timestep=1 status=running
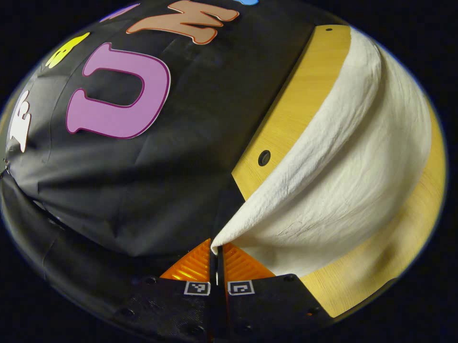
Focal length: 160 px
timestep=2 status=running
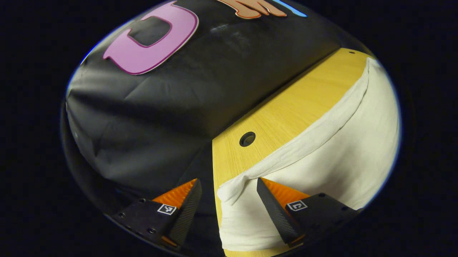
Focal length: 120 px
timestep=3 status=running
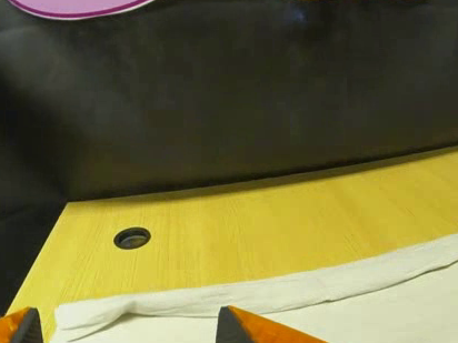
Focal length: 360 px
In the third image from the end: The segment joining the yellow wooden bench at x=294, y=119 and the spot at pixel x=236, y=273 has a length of 17.4 inches.
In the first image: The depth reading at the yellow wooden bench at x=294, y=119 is 15.5 inches.
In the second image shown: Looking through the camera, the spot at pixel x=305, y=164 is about 5.8 inches away.
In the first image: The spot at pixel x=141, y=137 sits 15.2 inches from the camera.
